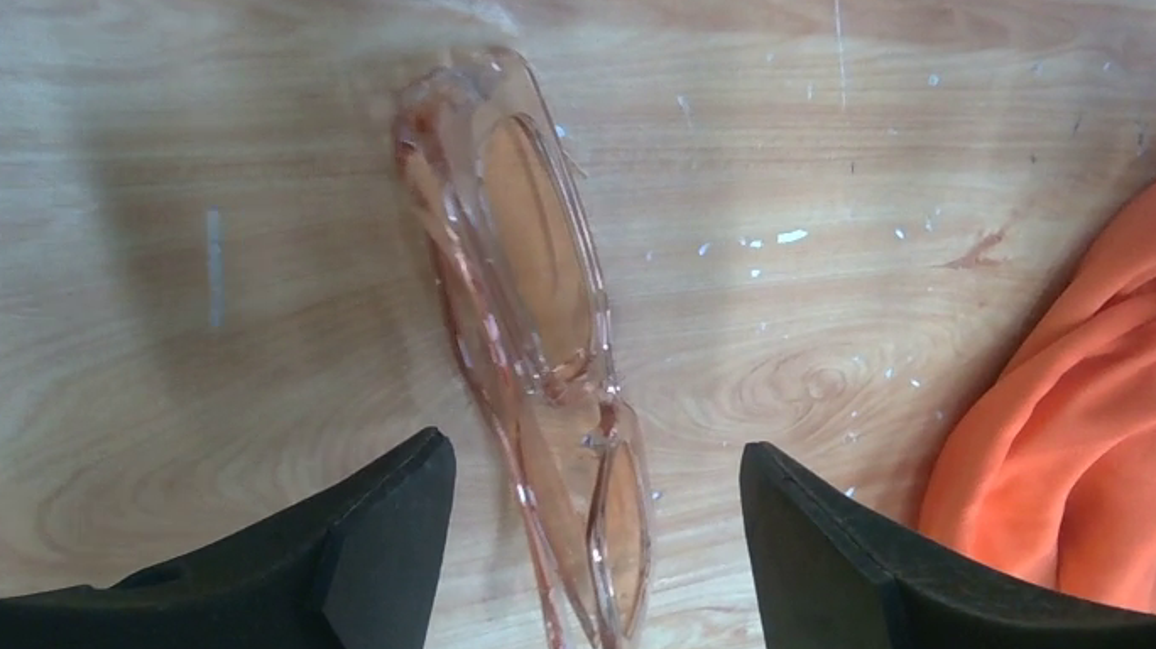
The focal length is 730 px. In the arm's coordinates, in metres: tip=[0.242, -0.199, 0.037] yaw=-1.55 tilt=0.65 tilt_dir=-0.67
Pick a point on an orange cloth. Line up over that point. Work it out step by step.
Orange cloth: at (1112, 487)
Where the gripper would land: (561, 418)
Error right in the image: about 0.186 m
Error up in the image: about -0.052 m
Image right, in the arm's axes = (cos(yaw), sin(yaw)) = (cos(-1.55), sin(-1.55)) = (0.021, -1.000)
Image up, in the arm's axes = (-sin(yaw), cos(yaw)) = (1.000, 0.021)
Move = error right * image right + error up * image up = 0.186 * (0.021, -1.000) + (-0.052) * (1.000, 0.021) = (-0.048, -0.187) m
New position = tip + move = (0.242, -0.199) + (-0.048, -0.187) = (0.194, -0.386) m
Length of the move = sqrt((-0.048)^2 + (-0.187)^2) = 0.193 m
Already lined up (within 0.02 m)? 0.193 >= 0.02, so no
